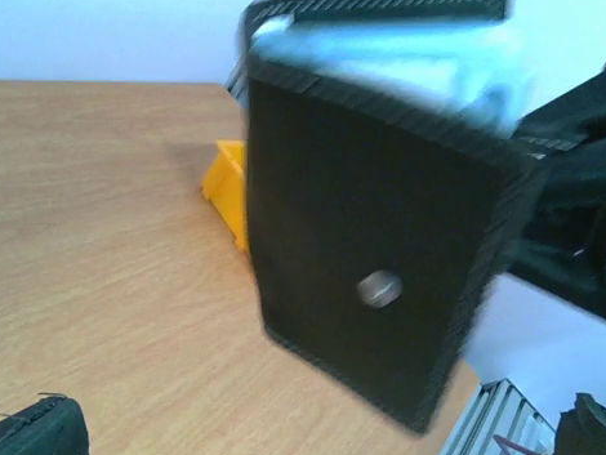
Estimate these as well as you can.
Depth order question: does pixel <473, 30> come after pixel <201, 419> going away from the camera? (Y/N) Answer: N
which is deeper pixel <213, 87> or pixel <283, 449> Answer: pixel <213, 87>
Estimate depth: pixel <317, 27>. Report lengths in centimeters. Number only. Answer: 13.0
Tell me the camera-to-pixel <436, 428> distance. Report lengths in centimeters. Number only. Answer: 66.0
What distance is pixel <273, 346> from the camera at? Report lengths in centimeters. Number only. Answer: 59.8
